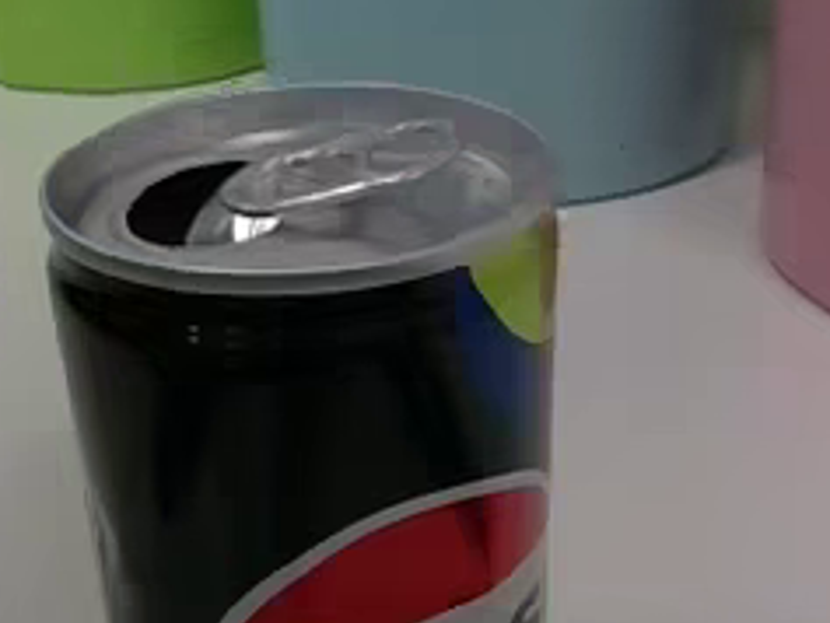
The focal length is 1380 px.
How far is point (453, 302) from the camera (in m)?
0.122
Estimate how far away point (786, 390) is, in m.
0.297
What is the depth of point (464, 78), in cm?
38.0
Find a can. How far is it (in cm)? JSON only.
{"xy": [313, 404], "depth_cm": 12.3}
